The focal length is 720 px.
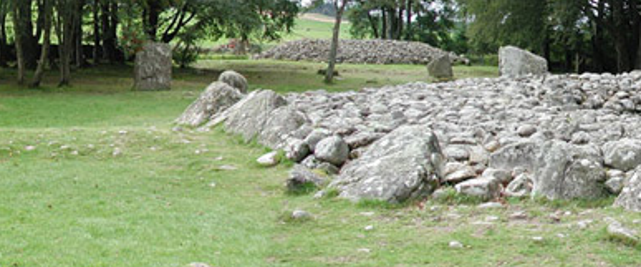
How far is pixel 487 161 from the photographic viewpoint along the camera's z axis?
8908mm

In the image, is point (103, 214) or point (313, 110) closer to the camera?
point (103, 214)

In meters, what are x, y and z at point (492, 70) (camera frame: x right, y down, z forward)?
(10.57, -3.89, 44.02)

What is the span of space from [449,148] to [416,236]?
3.02 meters

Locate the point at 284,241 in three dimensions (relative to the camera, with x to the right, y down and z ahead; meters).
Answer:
(-0.34, 1.00, 6.79)

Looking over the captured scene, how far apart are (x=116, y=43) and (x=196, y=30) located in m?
7.90

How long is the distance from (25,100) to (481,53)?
137 ft

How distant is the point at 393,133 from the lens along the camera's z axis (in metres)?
9.68

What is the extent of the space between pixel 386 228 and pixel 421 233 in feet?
1.31

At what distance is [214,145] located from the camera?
40.5ft

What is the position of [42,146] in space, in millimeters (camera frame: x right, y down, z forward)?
(-4524, 208, 11681)

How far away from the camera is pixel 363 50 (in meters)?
53.1

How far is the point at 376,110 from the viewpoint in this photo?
13.6 m

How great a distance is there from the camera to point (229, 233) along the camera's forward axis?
22.9 ft

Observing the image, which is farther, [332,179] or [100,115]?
[100,115]

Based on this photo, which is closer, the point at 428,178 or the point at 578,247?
the point at 578,247

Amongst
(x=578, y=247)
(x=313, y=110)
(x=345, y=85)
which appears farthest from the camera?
(x=345, y=85)

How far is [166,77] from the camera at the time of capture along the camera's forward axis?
25.2 meters

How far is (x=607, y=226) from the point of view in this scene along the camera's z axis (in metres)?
6.38

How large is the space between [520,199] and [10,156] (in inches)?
306

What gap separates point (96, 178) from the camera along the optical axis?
31.9 ft

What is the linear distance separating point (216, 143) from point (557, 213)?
6.79 meters

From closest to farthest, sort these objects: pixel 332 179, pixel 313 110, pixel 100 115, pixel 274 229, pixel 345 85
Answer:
pixel 274 229 → pixel 332 179 → pixel 313 110 → pixel 100 115 → pixel 345 85
